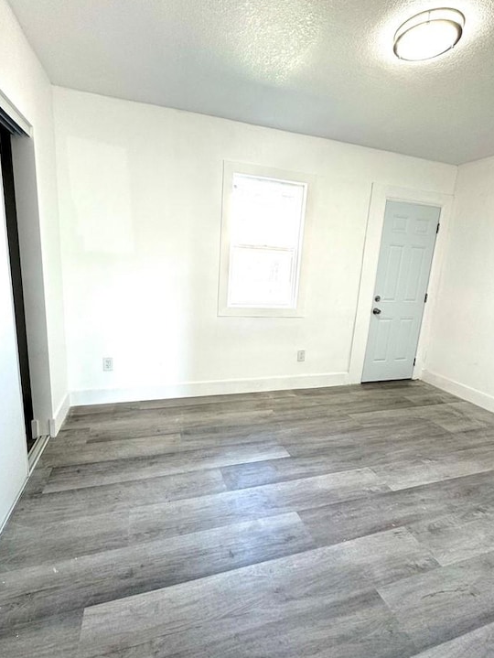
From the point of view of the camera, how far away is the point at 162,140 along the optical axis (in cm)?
251

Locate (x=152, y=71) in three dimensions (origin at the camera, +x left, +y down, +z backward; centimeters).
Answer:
(64, -172, -197)

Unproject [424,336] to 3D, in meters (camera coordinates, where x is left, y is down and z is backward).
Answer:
(-2.26, 0.09, -3.92)

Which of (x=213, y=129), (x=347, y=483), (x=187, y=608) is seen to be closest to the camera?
(x=187, y=608)

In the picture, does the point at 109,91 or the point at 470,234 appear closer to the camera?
the point at 109,91

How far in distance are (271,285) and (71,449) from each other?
227cm

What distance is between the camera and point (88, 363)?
271cm

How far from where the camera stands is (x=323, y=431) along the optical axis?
8.57 ft

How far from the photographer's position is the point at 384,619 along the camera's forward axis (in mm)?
1256

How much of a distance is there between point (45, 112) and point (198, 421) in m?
2.60

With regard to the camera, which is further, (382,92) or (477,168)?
(477,168)

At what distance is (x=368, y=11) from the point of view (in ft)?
4.72

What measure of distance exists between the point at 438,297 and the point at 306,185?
223 centimetres

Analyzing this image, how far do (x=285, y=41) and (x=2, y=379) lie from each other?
236cm

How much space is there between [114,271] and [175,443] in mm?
1543

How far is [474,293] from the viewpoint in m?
3.42

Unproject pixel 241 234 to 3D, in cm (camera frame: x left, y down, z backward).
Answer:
(7, -93, -296)

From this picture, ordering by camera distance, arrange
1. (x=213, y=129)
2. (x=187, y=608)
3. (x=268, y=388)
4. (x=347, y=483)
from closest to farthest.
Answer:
(x=187, y=608)
(x=347, y=483)
(x=213, y=129)
(x=268, y=388)

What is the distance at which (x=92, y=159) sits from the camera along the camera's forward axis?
238cm

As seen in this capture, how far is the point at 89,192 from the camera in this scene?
2423 millimetres

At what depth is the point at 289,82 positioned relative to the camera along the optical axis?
6.67 ft

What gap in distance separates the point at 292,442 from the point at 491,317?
2590 mm
